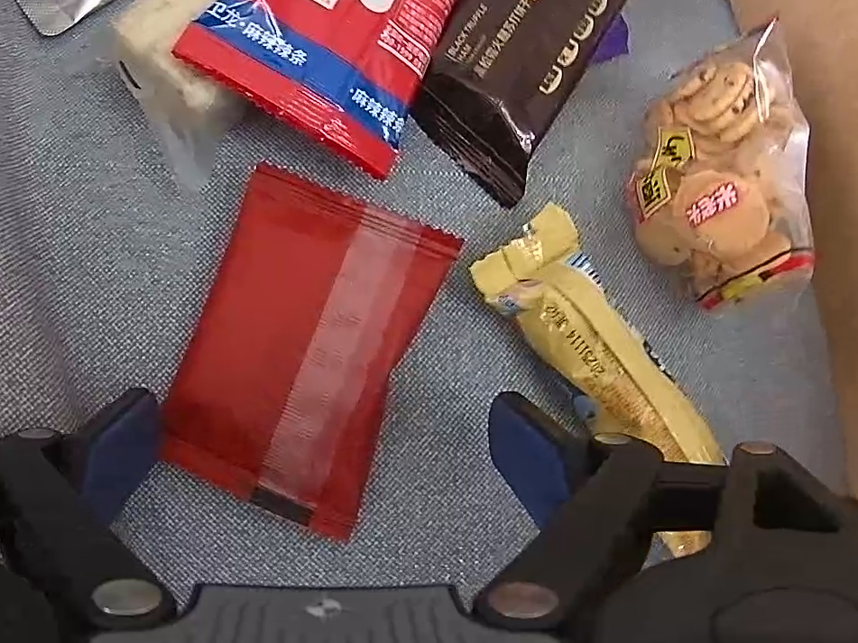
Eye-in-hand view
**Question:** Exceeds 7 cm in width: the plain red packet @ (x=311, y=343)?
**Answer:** Nope.

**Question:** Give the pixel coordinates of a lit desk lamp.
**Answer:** No lit desk lamp in view, so I can't say.

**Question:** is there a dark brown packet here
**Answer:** Yep.

